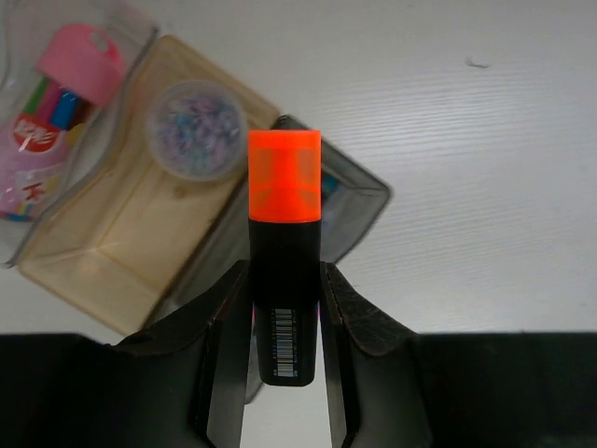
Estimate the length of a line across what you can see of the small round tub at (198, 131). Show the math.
Real size ~ 5.7 cm
Edge pixels: (196, 80), (196, 181)
Size in pixels = 181 - 80 = 101 px
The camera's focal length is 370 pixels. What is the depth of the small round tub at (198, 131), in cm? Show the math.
Depth = focal length * real size / size in pixels = 370 * 5.7 / 101 = 20.9 cm
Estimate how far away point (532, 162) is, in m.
0.278
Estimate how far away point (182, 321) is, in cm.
8.5
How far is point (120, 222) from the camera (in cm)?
26.7
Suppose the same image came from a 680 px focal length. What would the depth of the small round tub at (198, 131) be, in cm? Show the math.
Depth = focal length * real size / size in pixels = 680 * 5.7 / 101 = 38.4 cm
